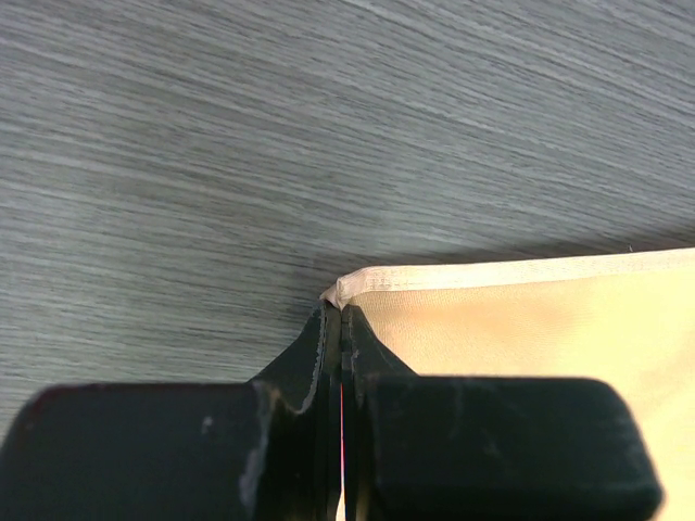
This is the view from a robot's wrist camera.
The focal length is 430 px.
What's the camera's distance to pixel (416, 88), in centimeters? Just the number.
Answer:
14.1
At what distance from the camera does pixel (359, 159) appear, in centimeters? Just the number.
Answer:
14.2
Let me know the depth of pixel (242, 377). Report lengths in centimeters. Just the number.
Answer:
15.2
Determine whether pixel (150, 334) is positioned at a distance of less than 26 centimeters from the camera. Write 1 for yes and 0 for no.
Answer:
1
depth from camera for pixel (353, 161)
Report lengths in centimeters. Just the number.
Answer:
14.2
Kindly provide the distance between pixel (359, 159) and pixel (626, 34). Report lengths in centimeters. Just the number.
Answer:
11.0
